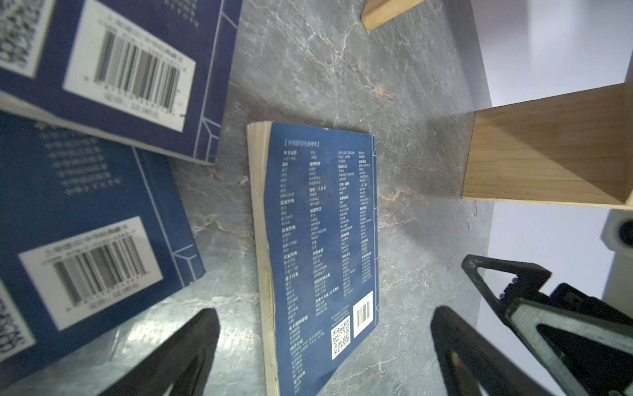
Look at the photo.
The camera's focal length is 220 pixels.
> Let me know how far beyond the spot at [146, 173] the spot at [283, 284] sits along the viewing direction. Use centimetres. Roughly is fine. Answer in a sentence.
The distance from the camera to the spot at [283, 284] exceeds that to the spot at [146, 173] by 5 centimetres.
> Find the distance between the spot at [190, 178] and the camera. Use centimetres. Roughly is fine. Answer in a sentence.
The distance from the camera to the spot at [190, 178] is 12 centimetres.
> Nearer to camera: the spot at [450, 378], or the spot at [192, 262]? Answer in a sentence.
Depth-wise, of the spot at [450, 378] and the spot at [192, 262], the nearer is the spot at [450, 378].
